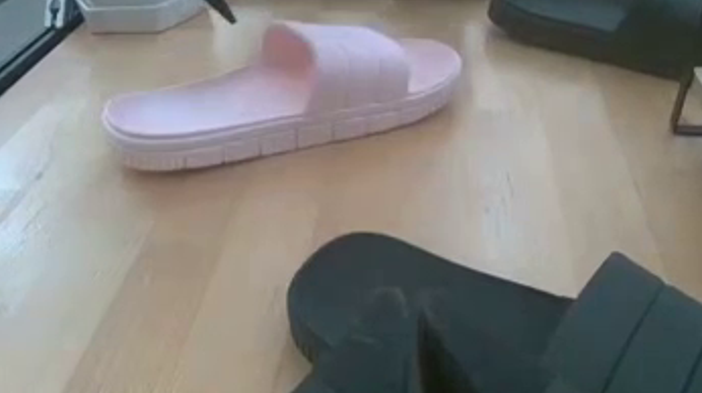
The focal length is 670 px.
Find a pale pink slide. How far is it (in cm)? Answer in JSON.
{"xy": [343, 84], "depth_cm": 41.4}
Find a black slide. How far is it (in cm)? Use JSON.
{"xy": [627, 29], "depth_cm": 50.4}
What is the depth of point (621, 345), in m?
0.22
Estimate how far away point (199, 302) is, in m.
0.33
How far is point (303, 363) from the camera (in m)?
0.30
